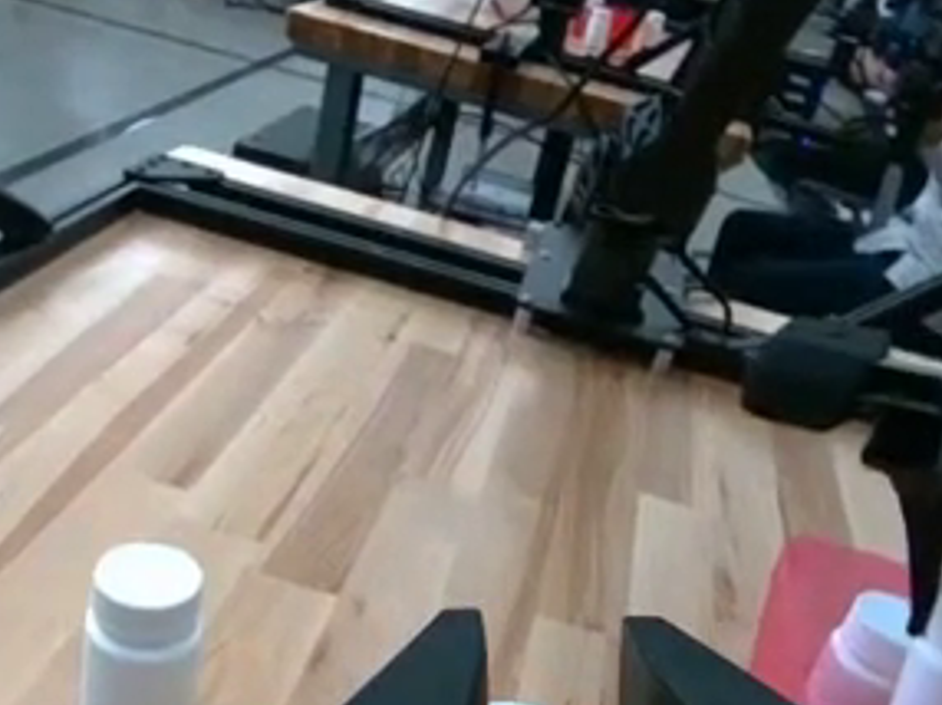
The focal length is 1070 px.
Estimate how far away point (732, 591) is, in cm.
56.0
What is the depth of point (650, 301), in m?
0.81
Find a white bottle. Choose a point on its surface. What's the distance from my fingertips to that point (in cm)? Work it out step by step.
Where the fingertips would meet: at (567, 673), depth: about 11.0 cm
White bottle: at (143, 640), depth: about 35.0 cm
Ahead = object depth - fingertip depth = 35.0 - 11.0 = 24.0 cm
Right of the fingertips: about -11.7 cm
Down from the fingertips: about 3.2 cm
Distance = sqrt(ahead^2 + right^2 + down^2) = sqrt(24.0^2 + (-11.7)^2 + 3.2^2) = 26.9 cm
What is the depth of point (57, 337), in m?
0.62
